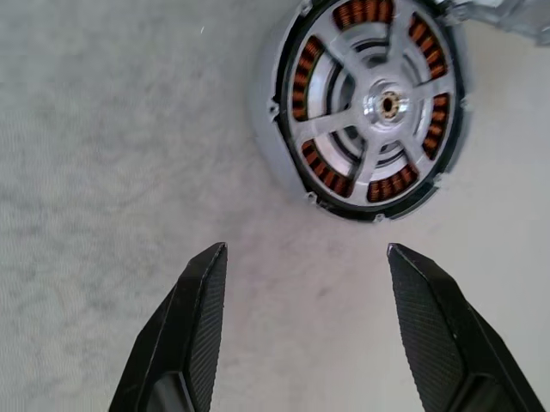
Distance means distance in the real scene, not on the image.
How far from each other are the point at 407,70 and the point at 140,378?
0.434 ft

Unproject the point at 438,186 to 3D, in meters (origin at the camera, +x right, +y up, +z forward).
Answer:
(0.075, 0.008, 0.152)

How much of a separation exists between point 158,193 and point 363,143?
3.23 inches

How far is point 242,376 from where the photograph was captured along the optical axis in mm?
159

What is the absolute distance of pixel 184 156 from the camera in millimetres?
126

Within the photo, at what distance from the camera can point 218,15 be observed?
0.383 ft

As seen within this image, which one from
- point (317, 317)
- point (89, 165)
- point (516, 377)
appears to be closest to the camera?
point (516, 377)

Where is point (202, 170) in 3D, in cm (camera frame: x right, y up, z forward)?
(-2.6, 1.3, 13.0)

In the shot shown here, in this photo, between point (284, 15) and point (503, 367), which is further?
point (284, 15)

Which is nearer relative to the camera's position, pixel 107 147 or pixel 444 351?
pixel 444 351

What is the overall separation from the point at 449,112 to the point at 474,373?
4.33 inches

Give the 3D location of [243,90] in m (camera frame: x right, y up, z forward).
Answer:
(-0.010, 0.042, 0.126)

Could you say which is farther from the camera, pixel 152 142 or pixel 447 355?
pixel 152 142

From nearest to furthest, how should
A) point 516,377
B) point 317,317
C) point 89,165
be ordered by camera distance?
1. point 516,377
2. point 89,165
3. point 317,317

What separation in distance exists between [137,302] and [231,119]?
8.0cm

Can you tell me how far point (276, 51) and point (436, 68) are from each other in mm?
65

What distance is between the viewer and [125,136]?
11.8cm

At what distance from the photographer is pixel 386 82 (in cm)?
12.8

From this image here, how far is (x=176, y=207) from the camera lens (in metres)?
0.130

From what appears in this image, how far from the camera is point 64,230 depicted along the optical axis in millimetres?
117

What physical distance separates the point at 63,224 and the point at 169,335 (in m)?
0.073

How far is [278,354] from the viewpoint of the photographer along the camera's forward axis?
0.165m

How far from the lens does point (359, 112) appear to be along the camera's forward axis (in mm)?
128
